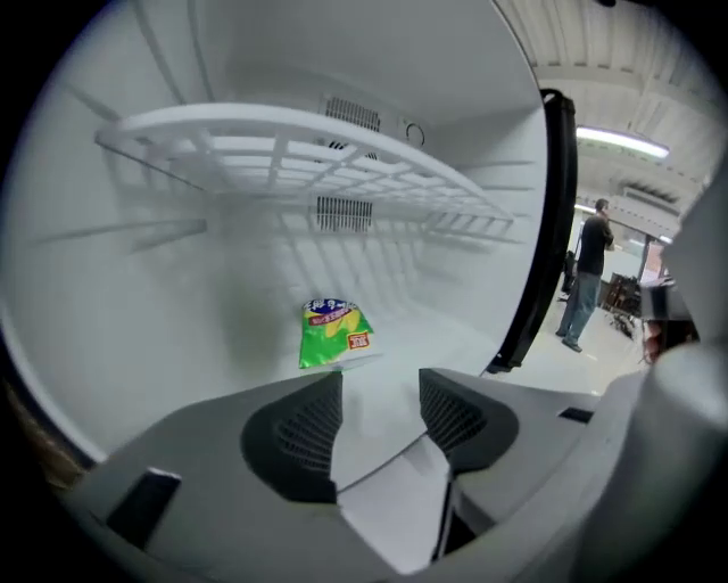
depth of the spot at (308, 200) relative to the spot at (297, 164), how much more Compared with the spot at (297, 164), the spot at (308, 200) is farther from the lens by 9.4cm.
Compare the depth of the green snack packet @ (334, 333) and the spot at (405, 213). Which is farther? Of the two, the green snack packet @ (334, 333) and the spot at (405, 213), the farther is the spot at (405, 213).
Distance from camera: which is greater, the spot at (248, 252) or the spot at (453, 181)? Comparing how far the spot at (248, 252) and the spot at (453, 181) are from the camera, the farther is the spot at (248, 252).
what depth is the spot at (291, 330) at From the viewpoint of this photo, the spot at (291, 330) is 21.0cm away.
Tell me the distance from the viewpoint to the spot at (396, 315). Along the camera's viewing axis, the spot at (396, 315) is 31.7cm out.
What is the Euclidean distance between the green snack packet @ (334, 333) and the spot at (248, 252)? Taking depth into account, the green snack packet @ (334, 333) and the spot at (248, 252) are 13.0cm apart.
